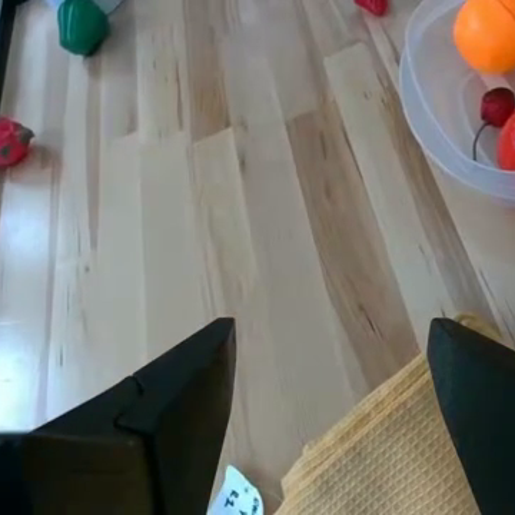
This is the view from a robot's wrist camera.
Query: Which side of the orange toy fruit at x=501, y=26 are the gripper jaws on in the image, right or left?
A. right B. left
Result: B
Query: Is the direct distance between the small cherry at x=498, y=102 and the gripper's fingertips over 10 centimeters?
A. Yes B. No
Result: A
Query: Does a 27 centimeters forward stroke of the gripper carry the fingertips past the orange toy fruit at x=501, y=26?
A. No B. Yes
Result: B
